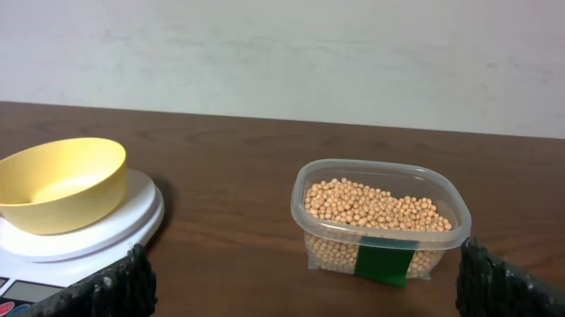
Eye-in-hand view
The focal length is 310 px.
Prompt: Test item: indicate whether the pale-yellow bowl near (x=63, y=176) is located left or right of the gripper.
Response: left

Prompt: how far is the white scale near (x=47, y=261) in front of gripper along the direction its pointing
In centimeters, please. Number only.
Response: 13.5

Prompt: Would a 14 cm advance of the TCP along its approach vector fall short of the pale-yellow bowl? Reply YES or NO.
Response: YES

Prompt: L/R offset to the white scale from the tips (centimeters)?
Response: left: 22.2

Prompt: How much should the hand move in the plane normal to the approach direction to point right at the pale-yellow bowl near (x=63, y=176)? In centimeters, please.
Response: left: 25.7, down: 7.3

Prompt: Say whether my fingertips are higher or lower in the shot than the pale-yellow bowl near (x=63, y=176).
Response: lower

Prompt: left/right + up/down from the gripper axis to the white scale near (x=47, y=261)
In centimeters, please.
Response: left: 22.2, down: 11.3

